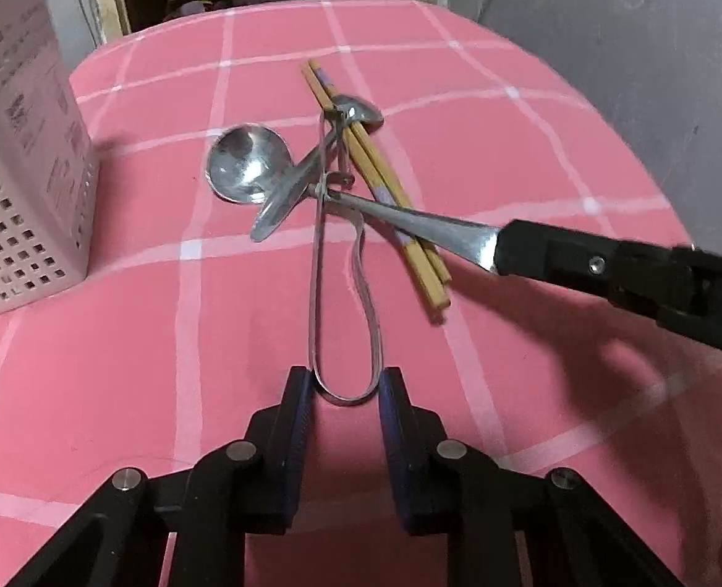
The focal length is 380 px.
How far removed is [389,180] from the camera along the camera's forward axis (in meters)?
0.173

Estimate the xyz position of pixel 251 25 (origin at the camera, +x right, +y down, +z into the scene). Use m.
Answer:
(-0.104, -0.260, 0.293)

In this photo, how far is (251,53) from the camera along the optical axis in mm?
270

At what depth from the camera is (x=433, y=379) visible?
0.132 meters

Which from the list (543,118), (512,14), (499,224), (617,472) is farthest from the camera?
(512,14)

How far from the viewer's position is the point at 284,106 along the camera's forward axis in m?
0.229

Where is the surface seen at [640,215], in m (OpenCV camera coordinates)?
(0.172, -0.046, 0.184)

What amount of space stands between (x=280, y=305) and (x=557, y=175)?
0.168m

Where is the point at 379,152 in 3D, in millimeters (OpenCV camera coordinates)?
(11, -76, 197)

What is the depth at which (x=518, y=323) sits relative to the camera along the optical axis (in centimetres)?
14.7

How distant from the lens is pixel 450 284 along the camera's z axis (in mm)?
155

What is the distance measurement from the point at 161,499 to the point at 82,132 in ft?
0.695

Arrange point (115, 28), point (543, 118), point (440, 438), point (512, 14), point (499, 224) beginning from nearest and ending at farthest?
1. point (440, 438)
2. point (499, 224)
3. point (543, 118)
4. point (115, 28)
5. point (512, 14)

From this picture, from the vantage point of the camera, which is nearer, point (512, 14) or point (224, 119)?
point (224, 119)

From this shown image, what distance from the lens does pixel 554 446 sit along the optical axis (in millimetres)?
118

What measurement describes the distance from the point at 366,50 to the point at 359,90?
0.233 feet

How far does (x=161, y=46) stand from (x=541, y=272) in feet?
1.250

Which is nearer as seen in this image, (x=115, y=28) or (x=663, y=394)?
(x=663, y=394)

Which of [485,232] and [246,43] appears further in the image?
[246,43]

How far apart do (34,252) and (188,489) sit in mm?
135

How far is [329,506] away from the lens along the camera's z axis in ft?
0.339

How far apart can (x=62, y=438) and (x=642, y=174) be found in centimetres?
36.1

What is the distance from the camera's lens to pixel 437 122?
0.703 ft
